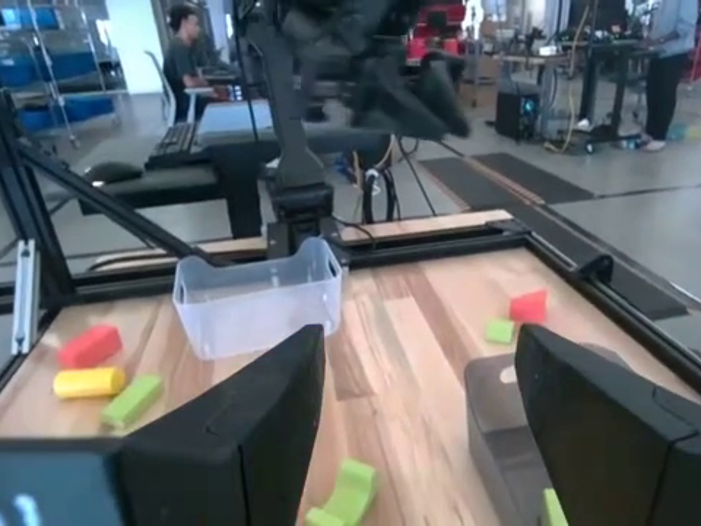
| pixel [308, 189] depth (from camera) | 69 cm |
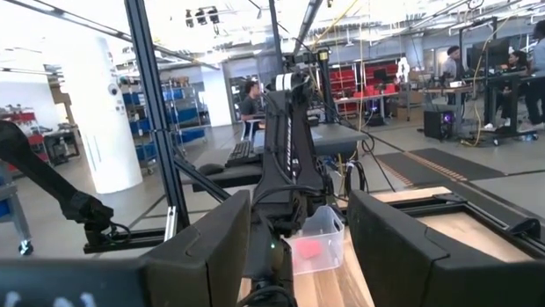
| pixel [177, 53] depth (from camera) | 463 cm |
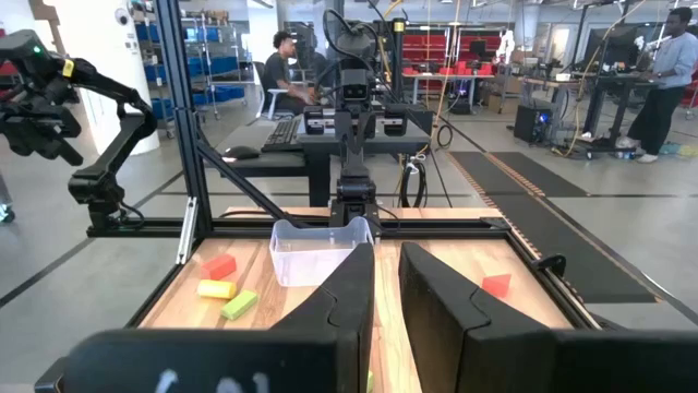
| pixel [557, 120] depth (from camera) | 452 cm |
